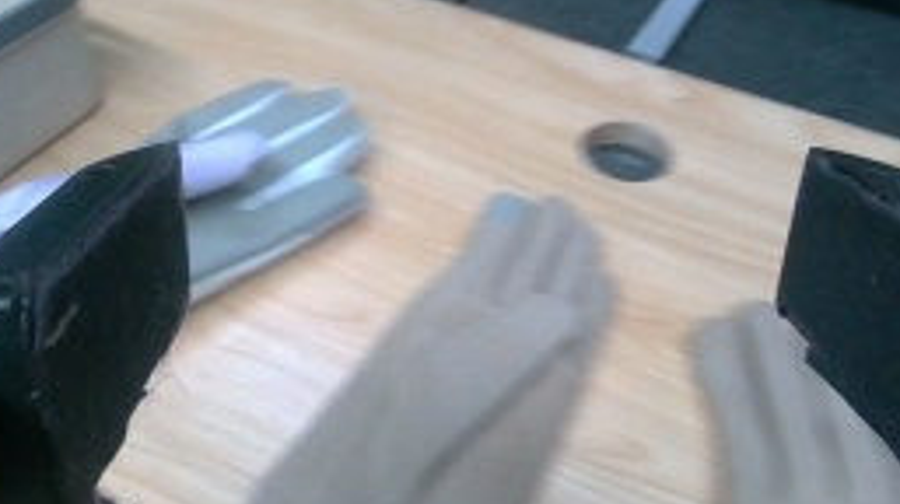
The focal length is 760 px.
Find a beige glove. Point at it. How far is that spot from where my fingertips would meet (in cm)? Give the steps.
Where the fingertips would meet: at (468, 197), depth: about 11.2 cm
Beige glove: at (411, 470), depth: about 29.1 cm
Forward = object depth - fingertip depth = 29.1 - 11.2 = 17.9 cm
Right of the fingertips: about -0.8 cm
Down from the fingertips: about 11.5 cm
Distance = sqrt(forward^2 + right^2 + down^2) = sqrt(17.9^2 + (-0.8)^2 + 11.5^2) = 21.3 cm
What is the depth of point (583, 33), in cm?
157.5
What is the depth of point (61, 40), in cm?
40.1
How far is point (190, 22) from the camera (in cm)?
51.8
